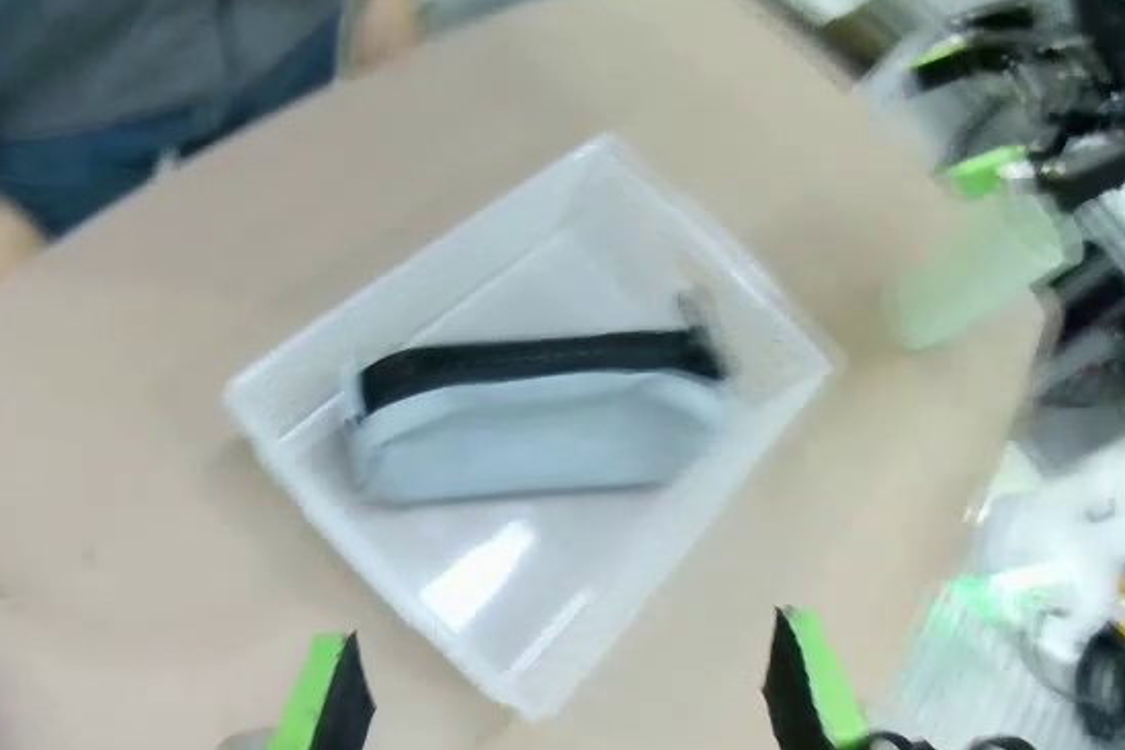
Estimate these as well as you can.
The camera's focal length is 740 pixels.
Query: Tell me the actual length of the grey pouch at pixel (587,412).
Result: Around 7.7 in long.
